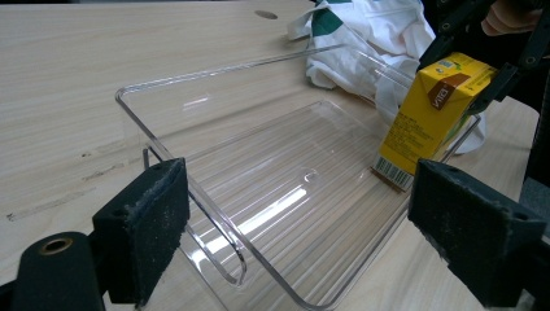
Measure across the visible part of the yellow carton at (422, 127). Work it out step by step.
True span ≈ 12.3 cm
Edges: (389, 181), (467, 55)
Span in the image = √((467 − 389)² + (181 − 55)²) = 148 px
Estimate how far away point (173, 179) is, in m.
0.083
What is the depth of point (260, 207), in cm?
22.1
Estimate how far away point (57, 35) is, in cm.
33.5
